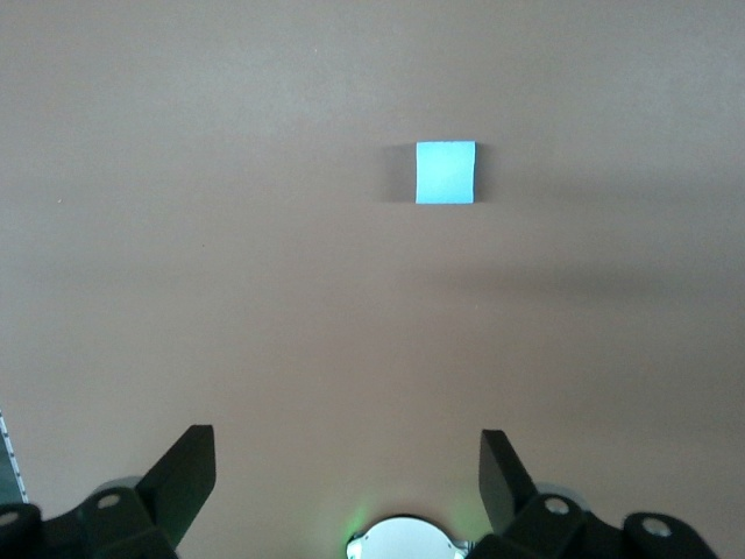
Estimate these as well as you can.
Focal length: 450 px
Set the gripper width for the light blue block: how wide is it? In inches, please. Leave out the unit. 2.2
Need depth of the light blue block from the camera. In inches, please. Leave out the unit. 17.9
